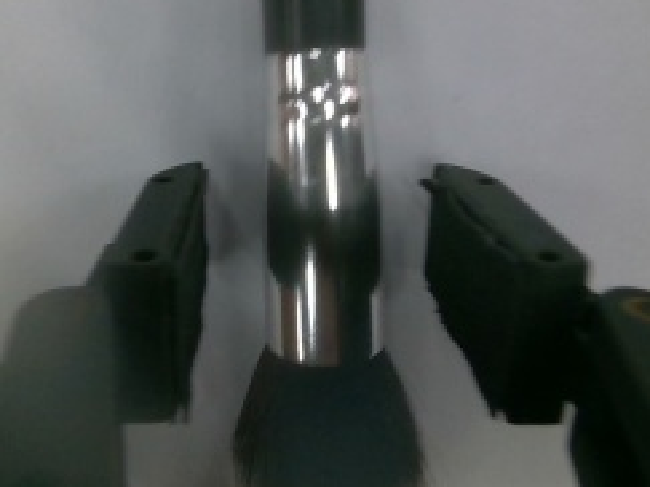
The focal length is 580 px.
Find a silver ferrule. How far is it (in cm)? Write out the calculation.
Pixel: (325, 239)
Opposite edges: (269, 208), (375, 206)
Size in pixels = √((375 − 269)² + (208 − 206)²) = 106 px
True size ≈ 1.7 cm
Depth = focal length × true size / size in pixels = 580 × 1.7 / 106 = 9.3 cm
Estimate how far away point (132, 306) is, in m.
0.07
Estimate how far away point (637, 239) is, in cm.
11.0
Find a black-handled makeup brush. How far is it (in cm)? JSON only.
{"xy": [325, 429], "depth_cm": 8.1}
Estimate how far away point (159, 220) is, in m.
0.07
